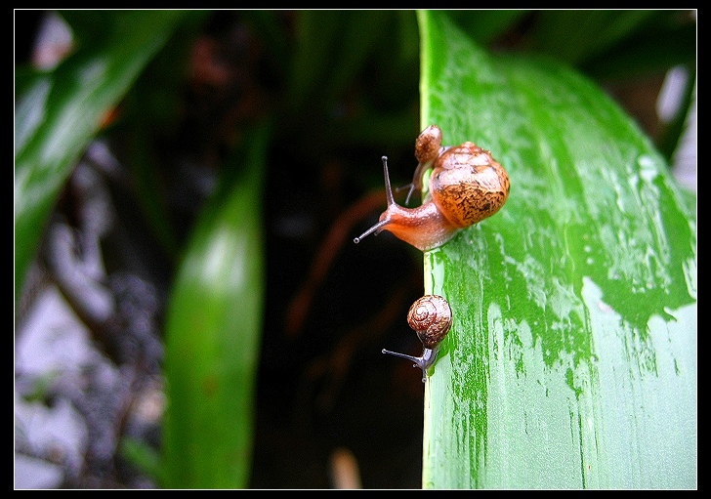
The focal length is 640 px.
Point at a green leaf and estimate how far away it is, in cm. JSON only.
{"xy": [560, 285], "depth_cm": 10.5}
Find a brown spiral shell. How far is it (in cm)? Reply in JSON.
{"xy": [468, 185], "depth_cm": 10.3}
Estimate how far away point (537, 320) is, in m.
0.099
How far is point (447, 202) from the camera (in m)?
0.108
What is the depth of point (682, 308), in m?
0.108
